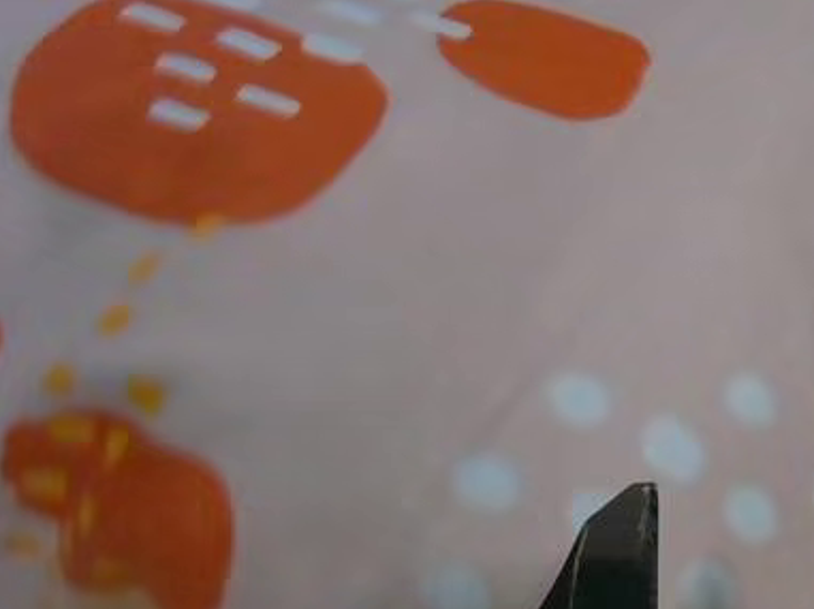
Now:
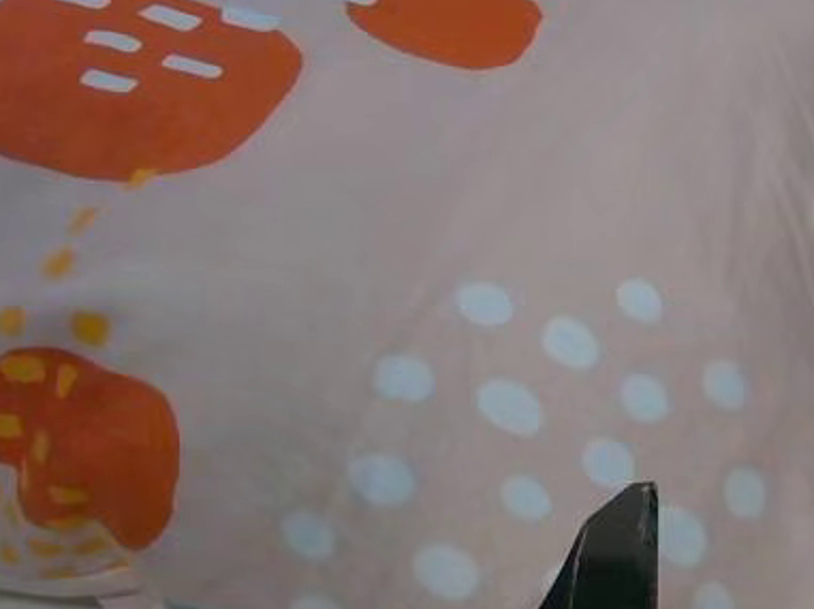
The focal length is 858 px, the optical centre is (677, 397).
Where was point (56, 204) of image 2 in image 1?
[115, 252]
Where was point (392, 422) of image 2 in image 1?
[470, 527]
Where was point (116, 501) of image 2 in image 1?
[164, 585]
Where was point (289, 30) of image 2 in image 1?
[374, 64]
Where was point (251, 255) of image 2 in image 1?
[322, 324]
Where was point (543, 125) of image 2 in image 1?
[649, 188]
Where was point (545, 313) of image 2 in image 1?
[646, 412]
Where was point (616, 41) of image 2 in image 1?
[729, 91]
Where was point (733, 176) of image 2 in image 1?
out of view
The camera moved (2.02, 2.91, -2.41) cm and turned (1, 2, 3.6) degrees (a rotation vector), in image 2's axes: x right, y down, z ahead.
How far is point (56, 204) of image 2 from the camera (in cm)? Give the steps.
Same point in image 1: (115, 252)
Lens distortion: too large to triangulate
Depth ~ 22.9 cm
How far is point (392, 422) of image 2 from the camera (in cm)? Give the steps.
Same point in image 1: (470, 527)
Lens distortion: small
Without the rotation = (470, 527) rotated by (-1, -2, -3.6) degrees = (447, 557)
Disparity in y = 557 - 422 = 135 px
Pixels from centre = 557 - 397 = 160 px
Depth = (focal length * move down - pixels from centre * move ahead) / disparity = (858 * 2.91 - 160 * (-2.41)) / 135 = (2496.78 - (-385.6)) / 135 = 2882.38 / 135 = 21.4 cm
